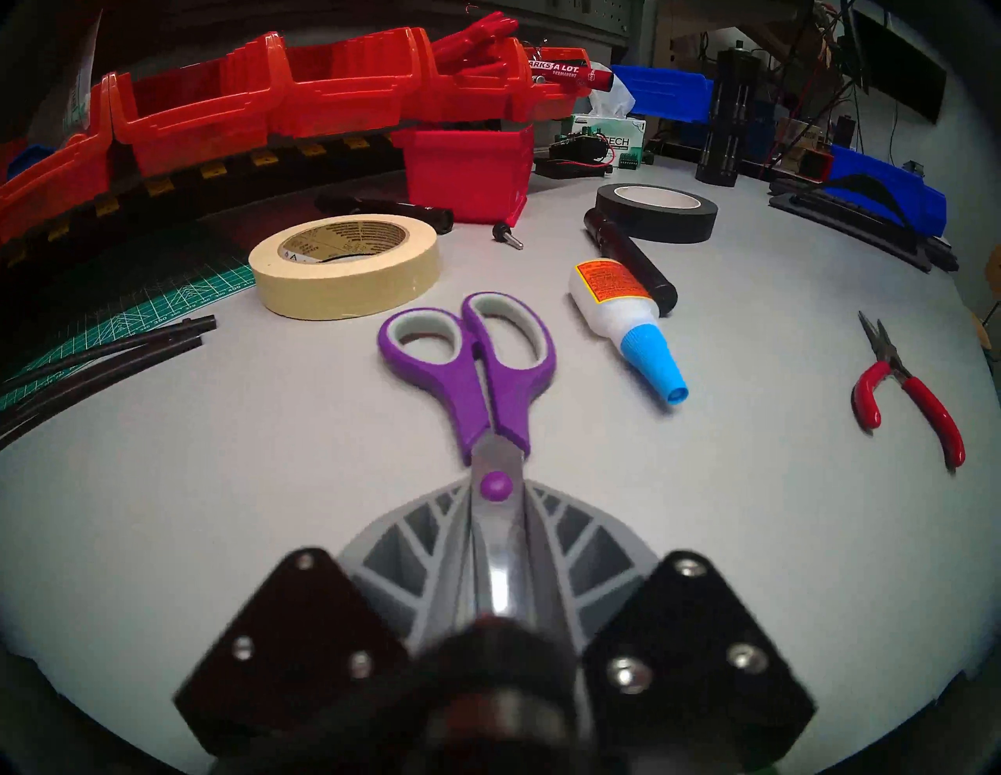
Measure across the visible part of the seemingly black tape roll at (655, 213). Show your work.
Real size ≈ 10.4 cm
Opposite edges: (595, 204), (714, 222)
Apparent size = √((714 − 595)² + (222 − 204)²) = 120 px
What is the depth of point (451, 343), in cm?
18.6
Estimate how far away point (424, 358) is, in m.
0.176
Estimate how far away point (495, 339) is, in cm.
18.7
